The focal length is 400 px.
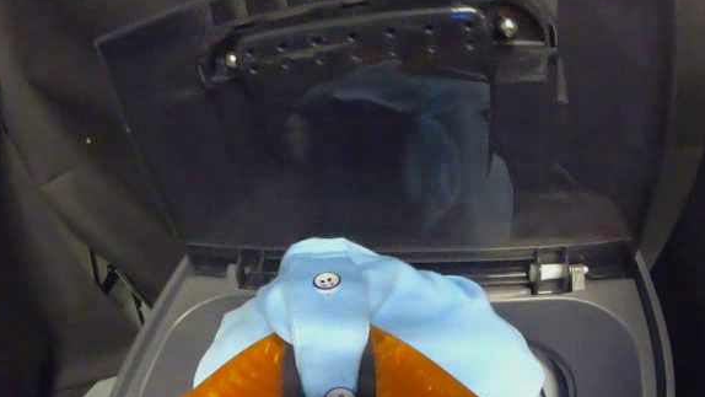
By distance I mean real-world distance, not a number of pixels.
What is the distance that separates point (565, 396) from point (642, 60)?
22.3 centimetres

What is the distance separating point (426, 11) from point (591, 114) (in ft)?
0.37

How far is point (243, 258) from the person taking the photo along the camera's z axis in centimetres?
30.9

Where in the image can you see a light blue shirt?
(385, 314)

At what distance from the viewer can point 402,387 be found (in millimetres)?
103

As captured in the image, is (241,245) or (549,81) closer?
(549,81)

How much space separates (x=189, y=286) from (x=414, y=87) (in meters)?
0.25

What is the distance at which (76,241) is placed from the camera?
2.640ft

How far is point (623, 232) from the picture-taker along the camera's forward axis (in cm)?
23.9

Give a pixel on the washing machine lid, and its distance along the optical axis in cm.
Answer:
(385, 105), 20.9 cm

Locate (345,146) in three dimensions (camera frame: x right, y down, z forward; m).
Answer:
(-0.004, -0.034, 0.232)

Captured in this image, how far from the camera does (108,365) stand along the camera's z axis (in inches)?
37.16

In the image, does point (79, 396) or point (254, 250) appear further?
point (79, 396)

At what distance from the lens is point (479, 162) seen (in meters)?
0.23

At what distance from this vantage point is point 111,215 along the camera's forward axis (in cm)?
80.5

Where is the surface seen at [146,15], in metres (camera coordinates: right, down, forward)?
(-0.306, -0.308, 0.483)

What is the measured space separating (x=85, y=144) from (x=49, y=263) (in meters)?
0.36

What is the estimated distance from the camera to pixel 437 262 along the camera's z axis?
27.9 cm

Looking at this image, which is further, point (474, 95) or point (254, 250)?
point (254, 250)
